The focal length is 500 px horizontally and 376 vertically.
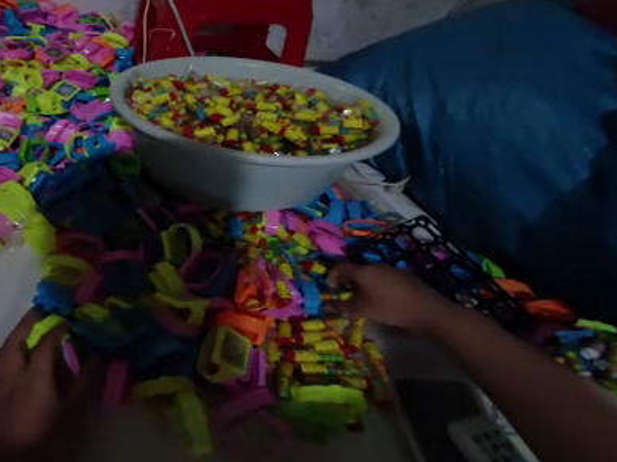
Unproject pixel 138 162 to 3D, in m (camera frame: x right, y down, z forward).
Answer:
(-0.215, -0.115, 0.598)

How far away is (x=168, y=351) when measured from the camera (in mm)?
445

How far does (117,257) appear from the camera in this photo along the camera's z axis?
51.7cm

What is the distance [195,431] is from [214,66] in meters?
0.590

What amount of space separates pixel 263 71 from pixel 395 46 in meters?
0.269

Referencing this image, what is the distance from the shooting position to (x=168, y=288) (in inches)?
19.24

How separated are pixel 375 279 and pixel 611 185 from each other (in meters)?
0.260

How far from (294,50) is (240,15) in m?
0.129

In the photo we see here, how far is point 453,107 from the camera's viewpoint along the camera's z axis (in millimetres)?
697

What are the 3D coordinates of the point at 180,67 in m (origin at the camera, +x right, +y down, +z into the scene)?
(-0.178, -0.312, 0.663)

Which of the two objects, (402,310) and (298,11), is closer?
(402,310)

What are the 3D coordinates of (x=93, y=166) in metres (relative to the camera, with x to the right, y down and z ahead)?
(-0.274, -0.108, 0.589)

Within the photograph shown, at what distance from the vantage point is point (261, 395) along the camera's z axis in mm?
454

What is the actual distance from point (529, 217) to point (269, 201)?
0.285 m

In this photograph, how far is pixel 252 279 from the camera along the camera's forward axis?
1.772 feet

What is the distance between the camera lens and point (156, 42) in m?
0.756

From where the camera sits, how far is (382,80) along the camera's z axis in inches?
31.56

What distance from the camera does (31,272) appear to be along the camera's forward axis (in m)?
0.506

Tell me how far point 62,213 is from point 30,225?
0.041 m
